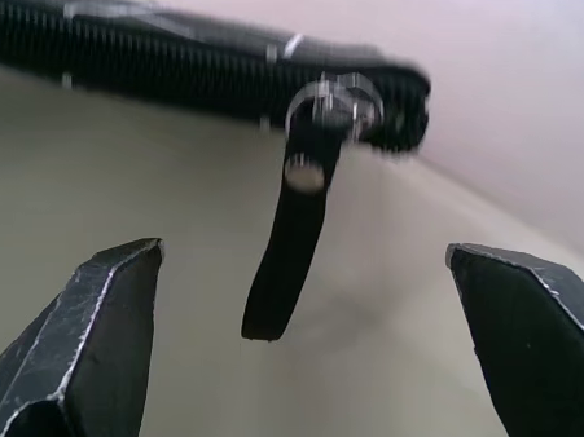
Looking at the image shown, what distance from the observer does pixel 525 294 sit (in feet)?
0.256

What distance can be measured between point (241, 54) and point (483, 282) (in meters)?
0.076

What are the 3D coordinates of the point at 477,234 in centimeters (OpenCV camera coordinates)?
(5.8, 0.5, 16.3)

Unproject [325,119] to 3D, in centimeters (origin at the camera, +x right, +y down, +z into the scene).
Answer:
(0.7, -2.0, 10.2)

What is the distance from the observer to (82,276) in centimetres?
7.3

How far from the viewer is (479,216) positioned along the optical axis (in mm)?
168

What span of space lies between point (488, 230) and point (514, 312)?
89 millimetres

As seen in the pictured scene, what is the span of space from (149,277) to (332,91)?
57 mm

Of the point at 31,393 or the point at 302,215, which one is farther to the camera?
the point at 302,215

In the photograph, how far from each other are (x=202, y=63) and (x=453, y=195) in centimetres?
9.3

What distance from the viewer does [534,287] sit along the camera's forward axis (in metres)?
0.076

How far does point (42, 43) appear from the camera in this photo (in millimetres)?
136

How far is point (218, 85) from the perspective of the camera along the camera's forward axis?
0.126 m

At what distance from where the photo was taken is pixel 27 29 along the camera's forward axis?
0.135 m

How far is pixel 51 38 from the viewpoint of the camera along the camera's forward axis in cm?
13.5

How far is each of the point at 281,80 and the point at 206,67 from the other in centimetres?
2.0

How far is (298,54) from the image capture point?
123 millimetres

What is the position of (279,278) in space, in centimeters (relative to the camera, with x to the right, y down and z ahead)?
(-0.3, 1.3, 10.9)

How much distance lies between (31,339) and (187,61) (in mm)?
85
